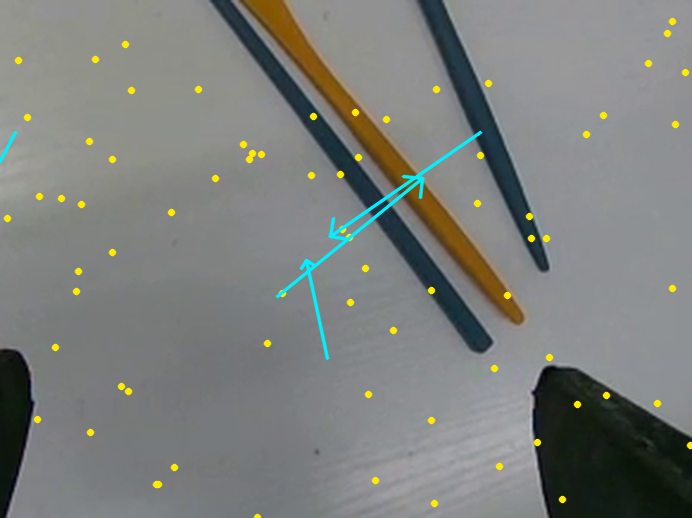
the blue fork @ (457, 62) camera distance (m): 0.322
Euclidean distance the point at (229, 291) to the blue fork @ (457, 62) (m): 0.111
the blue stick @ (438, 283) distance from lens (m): 0.322
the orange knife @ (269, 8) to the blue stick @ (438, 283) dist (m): 0.107
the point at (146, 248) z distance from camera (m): 0.285
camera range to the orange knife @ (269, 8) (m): 0.298
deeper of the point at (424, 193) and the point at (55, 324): point at (424, 193)
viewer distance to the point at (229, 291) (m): 0.295
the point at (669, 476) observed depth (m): 0.098
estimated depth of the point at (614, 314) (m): 0.352
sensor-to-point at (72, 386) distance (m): 0.277
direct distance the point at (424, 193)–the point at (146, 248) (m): 0.096
